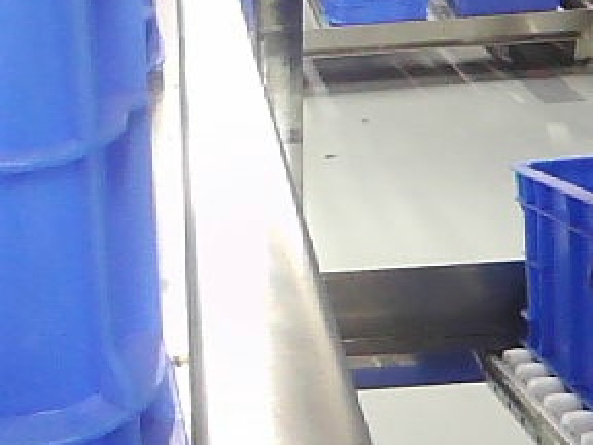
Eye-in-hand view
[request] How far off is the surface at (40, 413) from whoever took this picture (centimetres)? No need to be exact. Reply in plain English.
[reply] It's roughly 21 cm from the lens.
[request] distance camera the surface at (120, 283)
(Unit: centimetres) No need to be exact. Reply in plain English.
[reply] 20 cm or so.
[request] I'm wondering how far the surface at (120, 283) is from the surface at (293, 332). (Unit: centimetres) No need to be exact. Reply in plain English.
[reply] They're about 10 cm apart.
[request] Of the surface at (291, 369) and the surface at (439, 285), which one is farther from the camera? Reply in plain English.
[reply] The surface at (439, 285) is the more distant one.
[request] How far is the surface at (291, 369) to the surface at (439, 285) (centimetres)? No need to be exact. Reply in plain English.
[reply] Just about 63 cm.
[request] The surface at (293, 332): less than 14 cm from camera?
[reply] no
